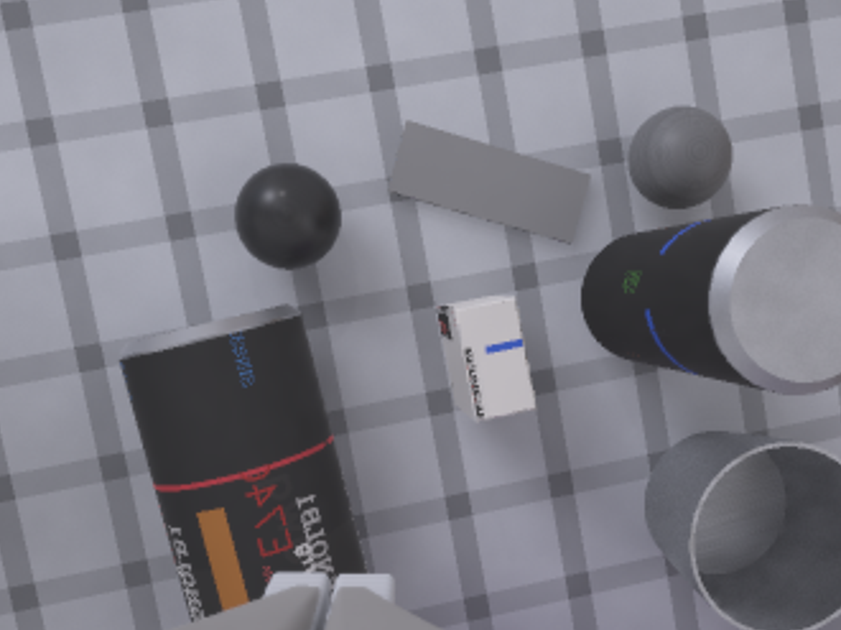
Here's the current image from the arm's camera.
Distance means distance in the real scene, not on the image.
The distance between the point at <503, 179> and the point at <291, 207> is 9.2 centimeters.
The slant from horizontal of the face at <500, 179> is 0 deg.
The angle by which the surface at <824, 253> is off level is 0 deg.
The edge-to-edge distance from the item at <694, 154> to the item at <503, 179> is 1.5 centimeters.
